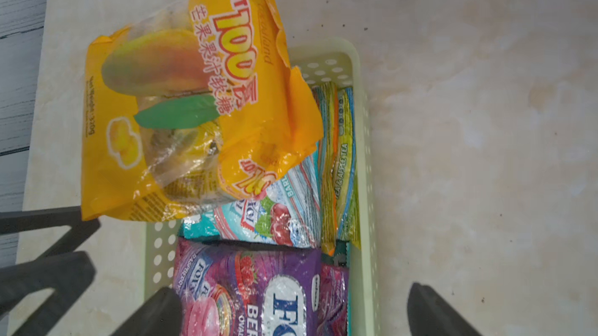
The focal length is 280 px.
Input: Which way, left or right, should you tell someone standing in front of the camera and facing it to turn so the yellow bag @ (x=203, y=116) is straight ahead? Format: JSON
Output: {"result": "right"}
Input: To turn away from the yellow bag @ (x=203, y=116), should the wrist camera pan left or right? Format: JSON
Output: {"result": "right"}
